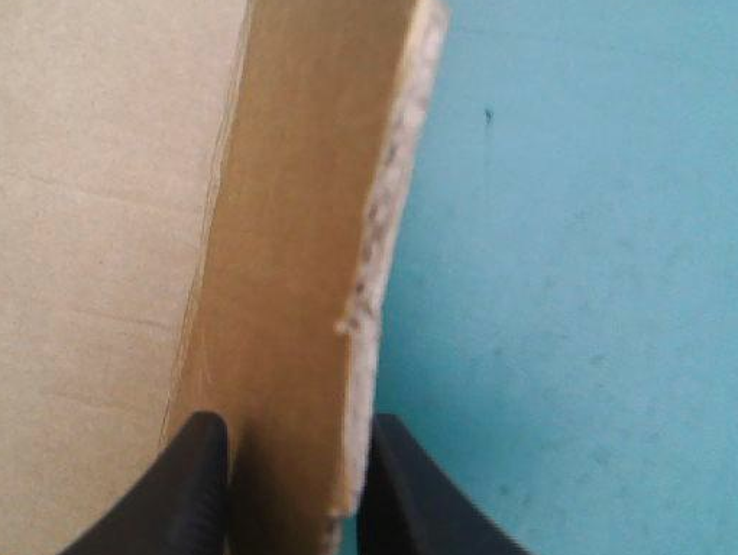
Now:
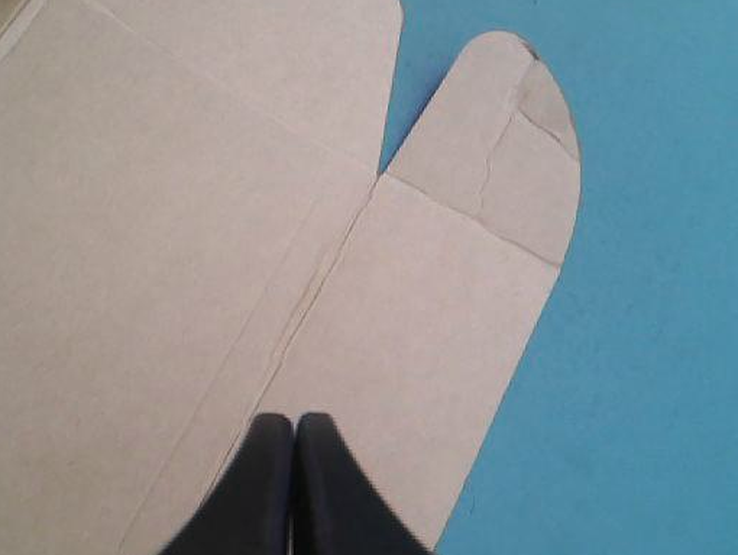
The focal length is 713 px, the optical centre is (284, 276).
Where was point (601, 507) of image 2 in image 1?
out of view
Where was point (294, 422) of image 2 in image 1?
on the gripper
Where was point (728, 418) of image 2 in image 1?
out of view
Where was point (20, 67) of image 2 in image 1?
out of view
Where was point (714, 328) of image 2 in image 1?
out of view
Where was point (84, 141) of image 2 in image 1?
out of view
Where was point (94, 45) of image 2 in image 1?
out of view
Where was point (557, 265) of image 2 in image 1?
out of view
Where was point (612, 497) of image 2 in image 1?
out of view
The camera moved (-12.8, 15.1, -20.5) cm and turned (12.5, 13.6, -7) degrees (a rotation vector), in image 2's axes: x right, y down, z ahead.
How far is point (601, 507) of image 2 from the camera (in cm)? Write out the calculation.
In image 1: out of view, so can't triangulate
Depth: about 33.1 cm
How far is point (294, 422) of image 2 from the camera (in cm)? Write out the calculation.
In image 1: it moves with the camera, so can't triangulate
Depth: about 31.8 cm
